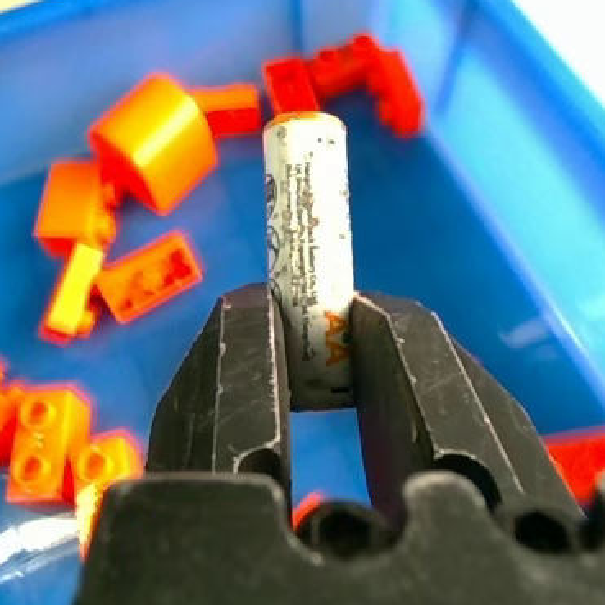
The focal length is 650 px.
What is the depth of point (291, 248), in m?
0.101
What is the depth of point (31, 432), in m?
0.170
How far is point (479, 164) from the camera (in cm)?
21.1
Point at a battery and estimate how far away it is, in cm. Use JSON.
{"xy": [302, 274], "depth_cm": 10.0}
